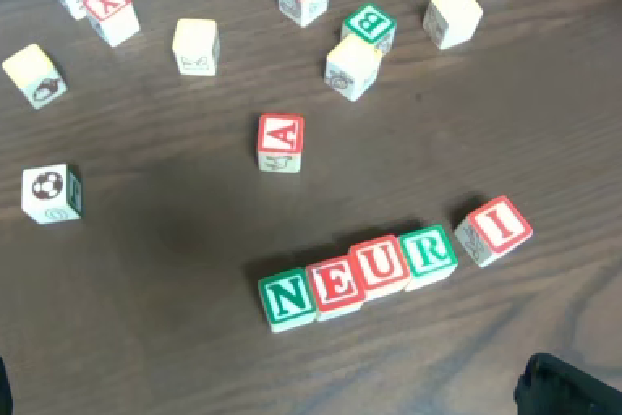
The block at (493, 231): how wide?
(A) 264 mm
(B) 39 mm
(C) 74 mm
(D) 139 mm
B
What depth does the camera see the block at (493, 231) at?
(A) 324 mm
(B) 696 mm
A
